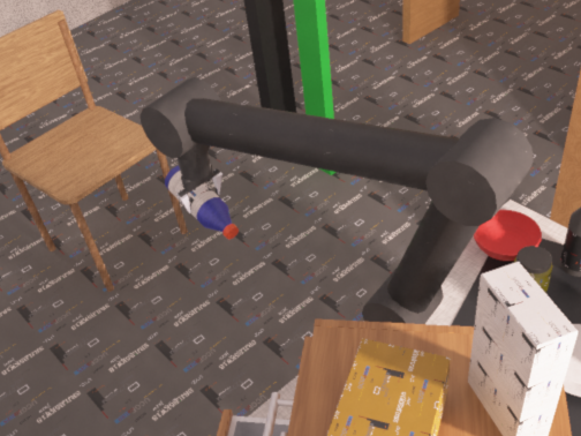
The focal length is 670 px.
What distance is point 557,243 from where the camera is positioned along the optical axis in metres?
1.499

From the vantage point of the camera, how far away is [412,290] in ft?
3.526

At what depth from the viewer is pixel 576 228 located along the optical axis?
134.7cm

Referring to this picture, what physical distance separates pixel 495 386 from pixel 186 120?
0.709m

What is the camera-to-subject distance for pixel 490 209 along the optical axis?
84.5 centimetres

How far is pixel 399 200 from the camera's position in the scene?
2.756 meters

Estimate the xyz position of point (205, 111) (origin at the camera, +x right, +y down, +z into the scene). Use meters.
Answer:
(-0.141, -0.178, 1.135)

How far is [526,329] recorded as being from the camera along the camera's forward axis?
0.563m

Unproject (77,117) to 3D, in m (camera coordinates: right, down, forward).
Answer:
(-0.813, -0.385, 2.620)

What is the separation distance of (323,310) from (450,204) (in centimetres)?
151.6

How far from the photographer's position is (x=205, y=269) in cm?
258.0

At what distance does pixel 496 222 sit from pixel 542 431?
0.933 metres

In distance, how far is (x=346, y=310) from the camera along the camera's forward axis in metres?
2.347

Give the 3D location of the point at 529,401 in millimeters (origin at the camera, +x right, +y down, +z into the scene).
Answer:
(221, 170, 607)

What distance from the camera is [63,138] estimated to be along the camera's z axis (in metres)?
2.515
